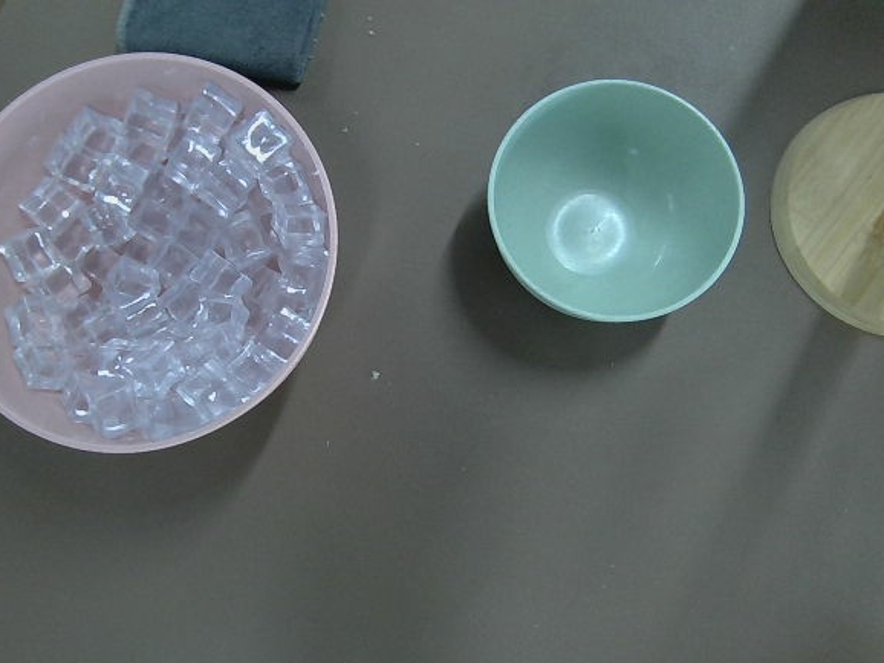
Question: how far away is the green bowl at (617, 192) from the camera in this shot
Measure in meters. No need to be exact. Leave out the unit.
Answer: 0.42

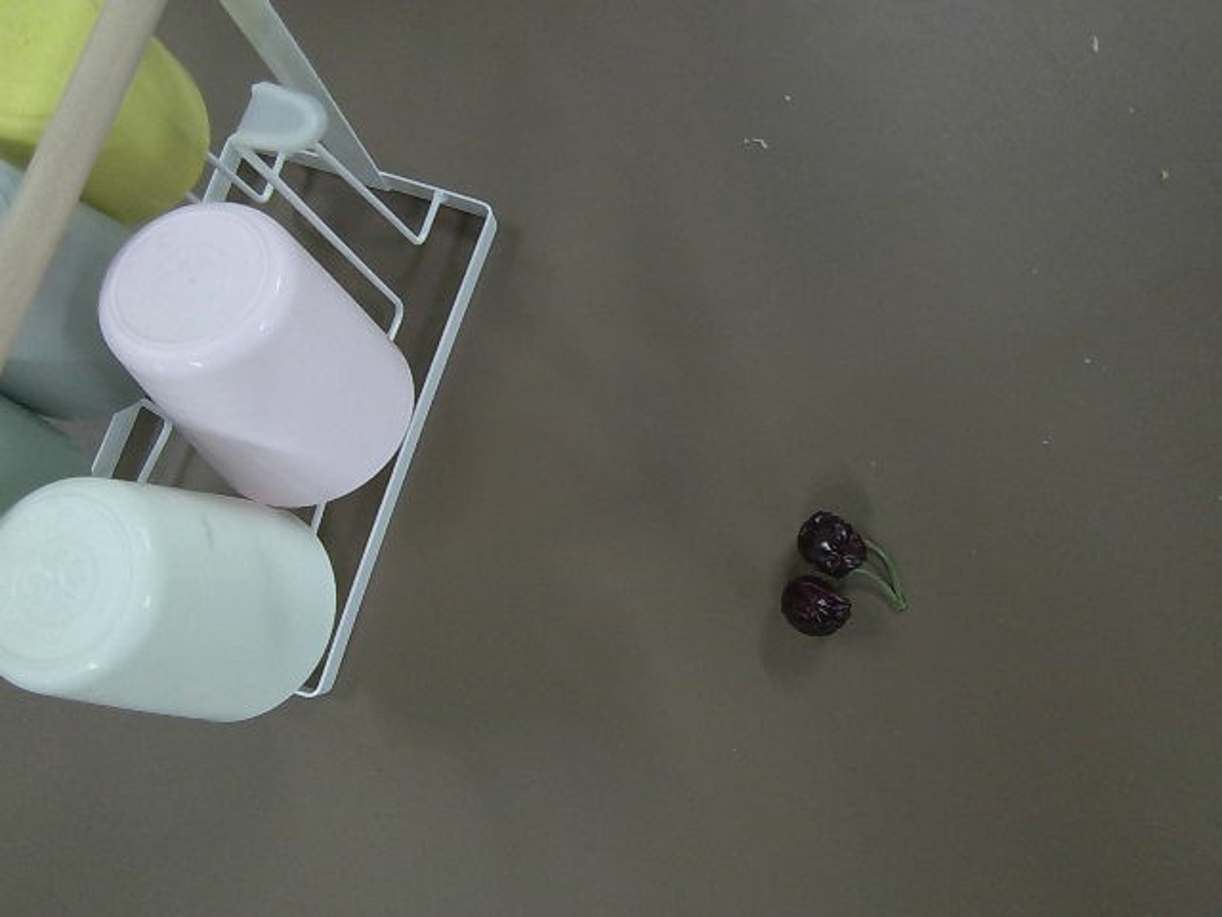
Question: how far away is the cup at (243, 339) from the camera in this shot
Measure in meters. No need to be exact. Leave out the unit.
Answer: 0.24

